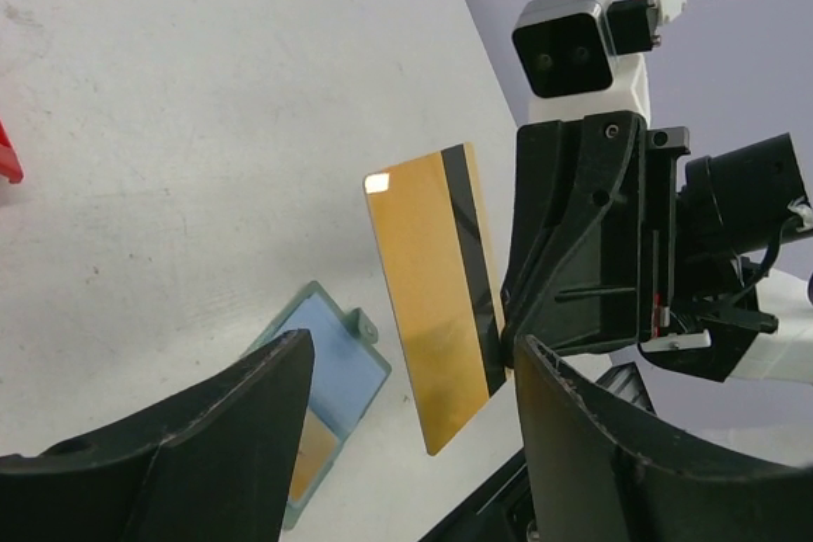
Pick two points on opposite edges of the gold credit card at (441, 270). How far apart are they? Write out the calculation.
True span: about 8.0 cm
Endpoints: (416, 160), (474, 413)
Apparent span = sqrt((474 - 416)^2 + (413 - 160)^2) = 260 px
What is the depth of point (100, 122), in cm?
36.2
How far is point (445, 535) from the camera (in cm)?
47.1
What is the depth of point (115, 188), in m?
0.36
